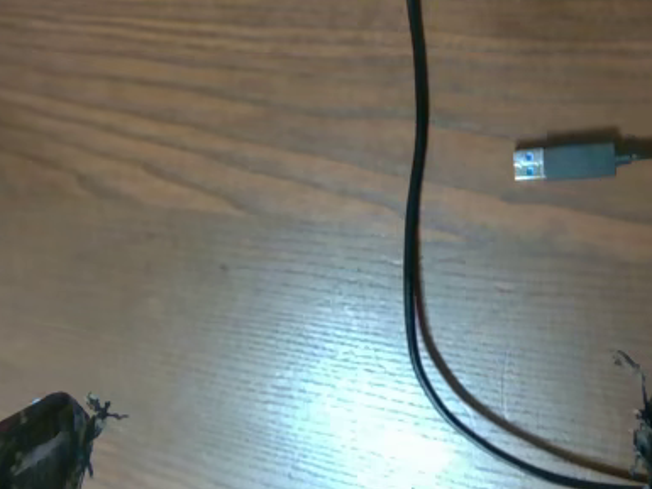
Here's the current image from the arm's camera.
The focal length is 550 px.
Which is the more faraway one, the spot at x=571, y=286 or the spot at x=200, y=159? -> the spot at x=200, y=159
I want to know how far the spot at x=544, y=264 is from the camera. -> 23.4 cm
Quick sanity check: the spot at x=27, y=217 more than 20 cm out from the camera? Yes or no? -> yes
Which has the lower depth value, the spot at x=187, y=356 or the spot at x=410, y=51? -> the spot at x=410, y=51
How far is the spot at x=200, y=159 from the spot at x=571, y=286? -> 18.5 cm
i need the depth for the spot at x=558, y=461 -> 24.6 cm
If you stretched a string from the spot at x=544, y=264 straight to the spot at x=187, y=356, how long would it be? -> 19.1 cm
